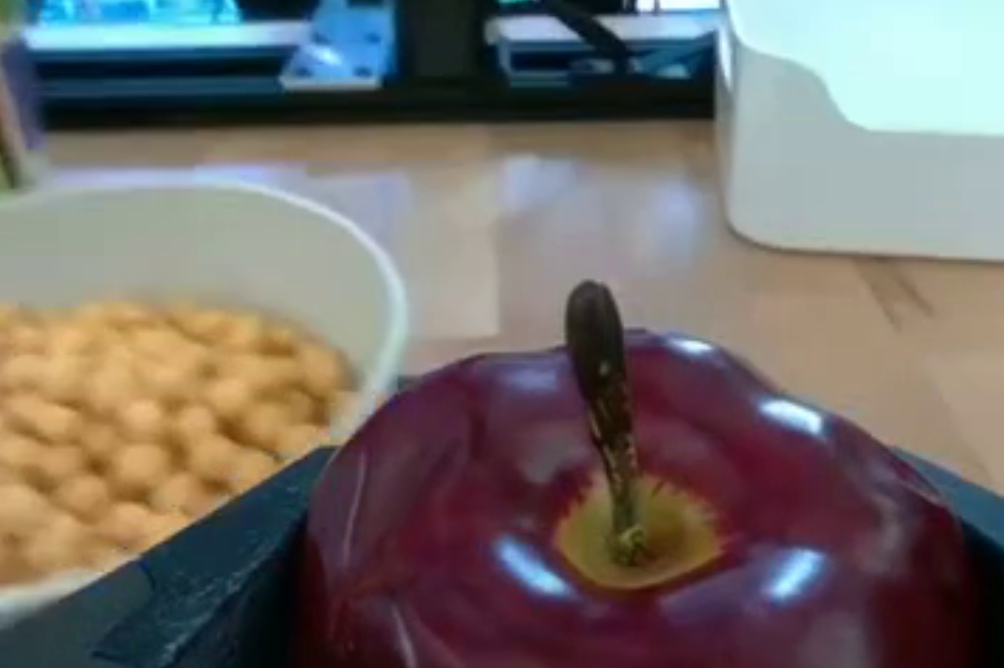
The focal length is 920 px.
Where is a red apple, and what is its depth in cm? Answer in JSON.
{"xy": [638, 627], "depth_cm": 6.9}
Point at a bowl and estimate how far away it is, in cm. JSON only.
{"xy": [232, 243], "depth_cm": 25.7}
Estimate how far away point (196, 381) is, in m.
0.221
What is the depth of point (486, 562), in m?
0.074
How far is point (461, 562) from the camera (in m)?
0.075
